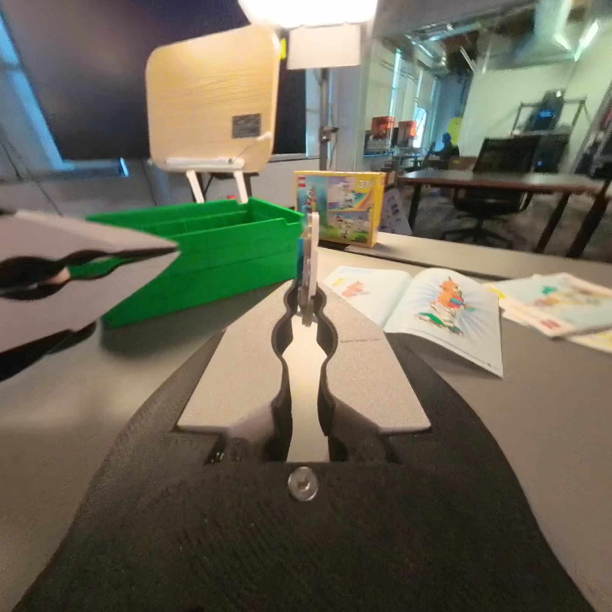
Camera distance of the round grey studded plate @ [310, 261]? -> 0.116 metres
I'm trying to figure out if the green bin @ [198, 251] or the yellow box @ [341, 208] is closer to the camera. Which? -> the green bin
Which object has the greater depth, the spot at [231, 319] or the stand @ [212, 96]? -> the stand @ [212, 96]
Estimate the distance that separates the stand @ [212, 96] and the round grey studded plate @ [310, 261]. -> 0.609 metres
